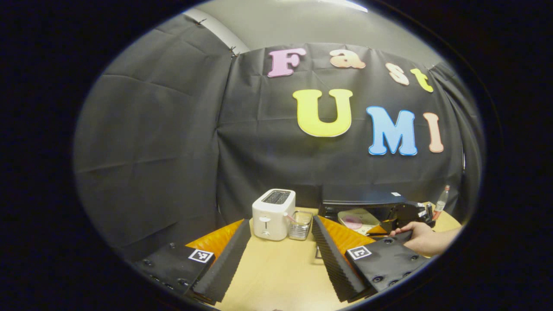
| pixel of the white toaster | 273,214 |
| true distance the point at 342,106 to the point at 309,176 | 49.8 cm. |
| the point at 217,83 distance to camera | 81.4 cm. |
